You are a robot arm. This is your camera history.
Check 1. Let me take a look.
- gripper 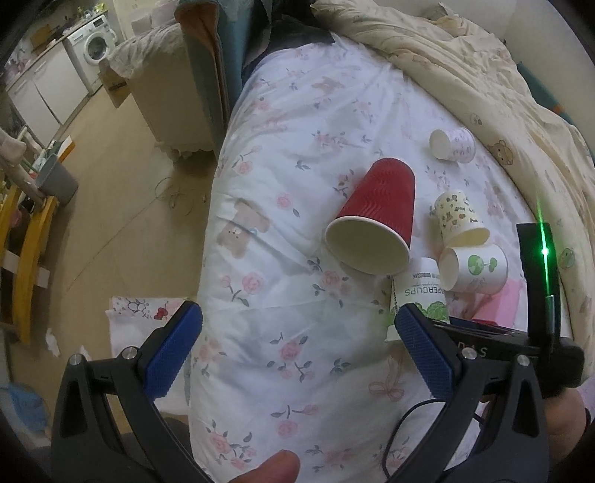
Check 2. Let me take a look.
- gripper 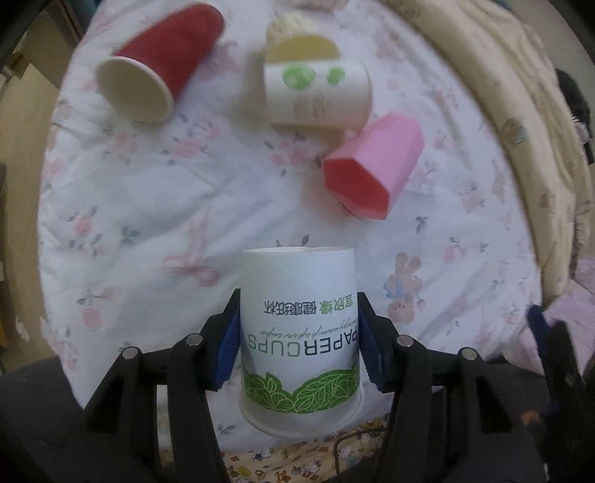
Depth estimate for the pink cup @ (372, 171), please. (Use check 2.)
approximately 14.6 cm

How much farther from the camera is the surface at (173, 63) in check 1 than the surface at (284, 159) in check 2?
18.4 cm

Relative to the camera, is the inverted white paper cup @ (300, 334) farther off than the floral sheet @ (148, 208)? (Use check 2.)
nope

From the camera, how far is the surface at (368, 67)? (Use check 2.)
approximately 22.0 cm

